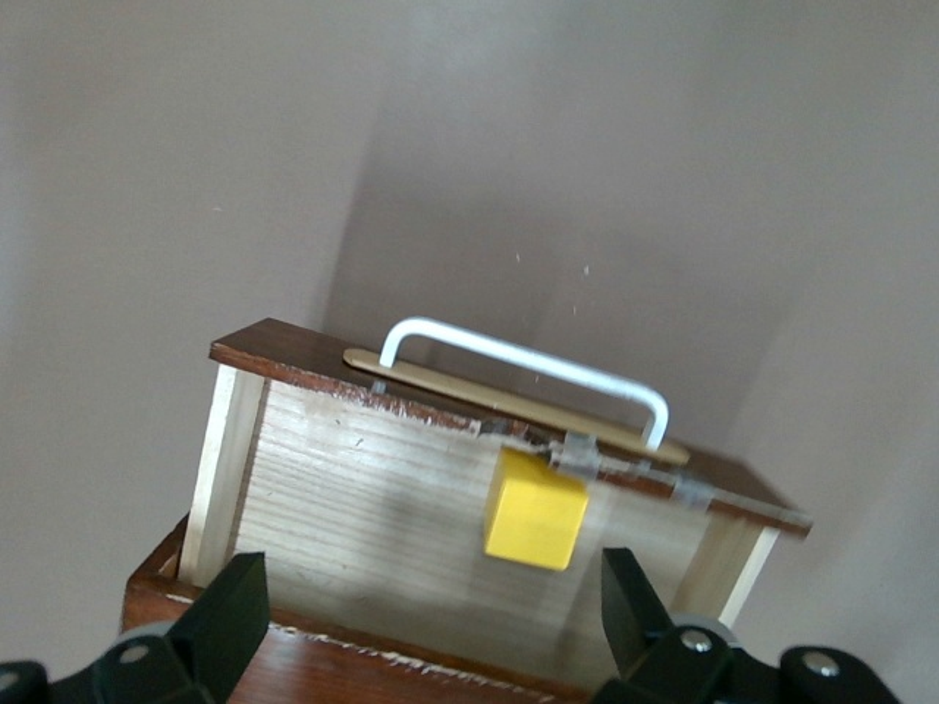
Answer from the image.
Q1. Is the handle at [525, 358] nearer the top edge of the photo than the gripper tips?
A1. yes

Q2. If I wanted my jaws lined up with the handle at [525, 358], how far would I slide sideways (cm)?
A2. right: 4.1

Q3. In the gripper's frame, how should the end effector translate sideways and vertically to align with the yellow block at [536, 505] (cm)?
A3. right: 4.7, down: 4.1

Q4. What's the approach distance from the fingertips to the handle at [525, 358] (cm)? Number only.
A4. 15.3

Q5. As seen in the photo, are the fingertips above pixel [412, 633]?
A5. yes

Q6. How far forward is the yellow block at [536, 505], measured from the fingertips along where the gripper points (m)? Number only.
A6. 0.147

